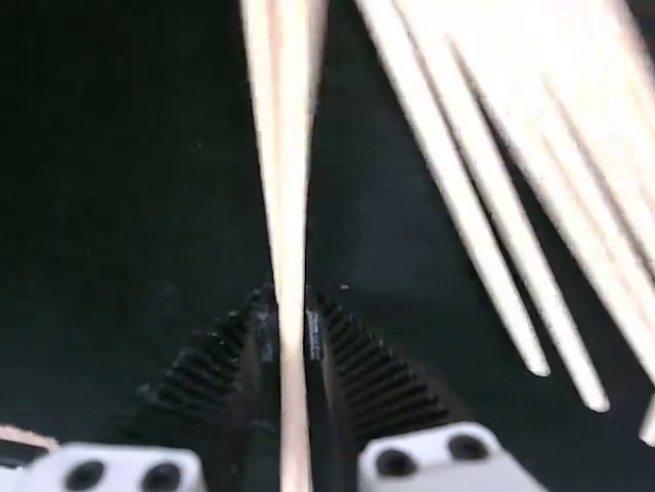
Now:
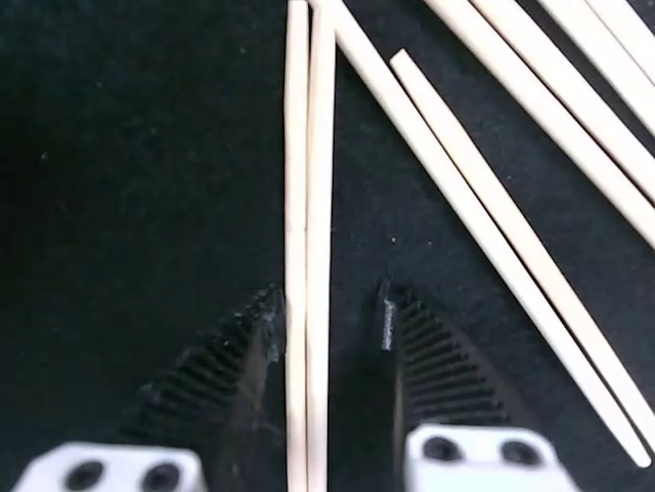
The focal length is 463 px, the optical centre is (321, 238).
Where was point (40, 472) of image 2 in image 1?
on the gripper
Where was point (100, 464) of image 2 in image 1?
on the gripper
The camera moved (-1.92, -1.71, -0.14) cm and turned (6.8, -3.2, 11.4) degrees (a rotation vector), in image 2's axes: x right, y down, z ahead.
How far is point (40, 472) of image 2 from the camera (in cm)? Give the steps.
In image 1: it moves with the camera, so can't triangulate
Estimated depth ~ 7.1 cm
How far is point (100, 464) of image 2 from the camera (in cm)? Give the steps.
In image 1: it moves with the camera, so can't triangulate
Estimated depth ~ 7.3 cm
